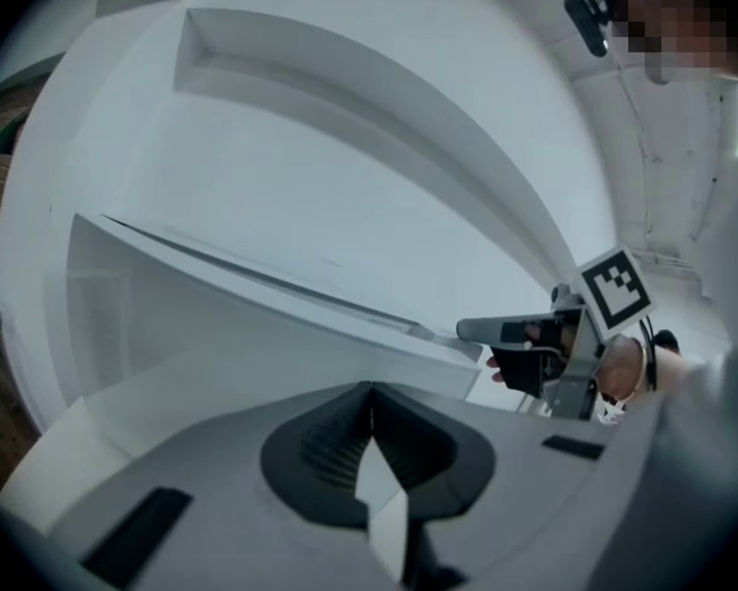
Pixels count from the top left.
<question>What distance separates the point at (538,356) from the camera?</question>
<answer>5.8 inches</answer>
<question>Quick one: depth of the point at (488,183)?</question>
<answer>20.6 inches</answer>
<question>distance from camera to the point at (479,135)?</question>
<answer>13.9 inches</answer>
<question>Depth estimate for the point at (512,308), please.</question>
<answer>30.0 inches</answer>
